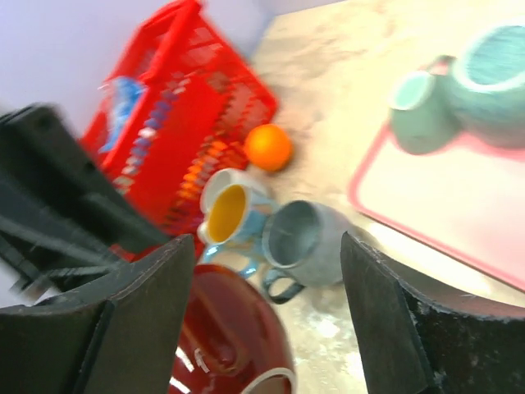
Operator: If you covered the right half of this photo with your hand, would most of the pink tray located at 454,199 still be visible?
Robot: no
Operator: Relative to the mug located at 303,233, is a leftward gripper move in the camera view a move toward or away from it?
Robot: away from
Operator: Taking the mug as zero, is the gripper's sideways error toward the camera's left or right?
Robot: left
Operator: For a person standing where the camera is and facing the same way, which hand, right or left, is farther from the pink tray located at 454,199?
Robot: left
